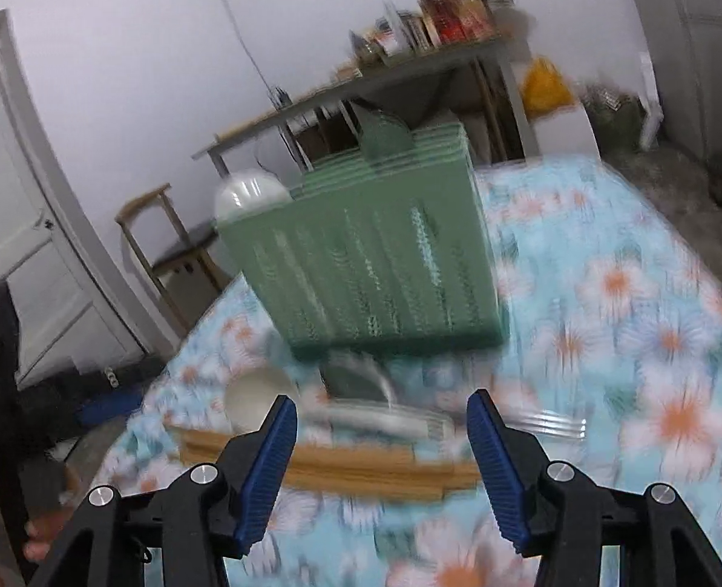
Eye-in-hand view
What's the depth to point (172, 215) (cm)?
168.3 cm
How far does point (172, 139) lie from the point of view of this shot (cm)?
169.4 cm
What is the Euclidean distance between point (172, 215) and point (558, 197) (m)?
1.792 m
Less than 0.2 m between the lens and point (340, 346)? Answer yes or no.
No
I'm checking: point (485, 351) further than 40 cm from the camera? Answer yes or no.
No
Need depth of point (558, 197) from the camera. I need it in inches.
13.7 in
